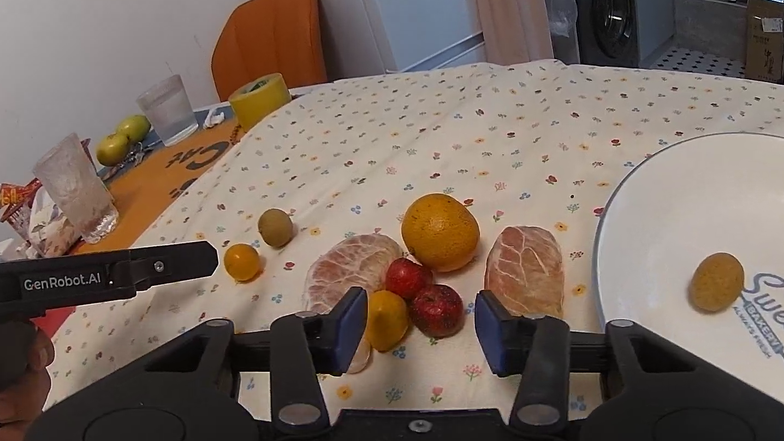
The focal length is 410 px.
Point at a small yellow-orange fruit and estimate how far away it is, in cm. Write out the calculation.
Position in the image: (386, 320)
Endpoints: (386, 352), (391, 292)
Size in the image = sqrt((391 - 386)**2 + (352 - 292)**2) = 60 px
Physical size ~ 3.0 cm
Depth = focal length * physical size / size in the image = 410 * 3.0 / 60 = 20.5 cm
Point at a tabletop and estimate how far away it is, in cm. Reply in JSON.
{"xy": [517, 123], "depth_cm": 33.7}
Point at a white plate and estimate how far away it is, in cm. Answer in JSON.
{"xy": [681, 188], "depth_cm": 18.7}
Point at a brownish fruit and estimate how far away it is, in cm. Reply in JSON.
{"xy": [717, 280], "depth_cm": 14.1}
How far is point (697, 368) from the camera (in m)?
0.061
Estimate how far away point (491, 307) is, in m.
0.113
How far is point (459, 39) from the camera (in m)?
1.075
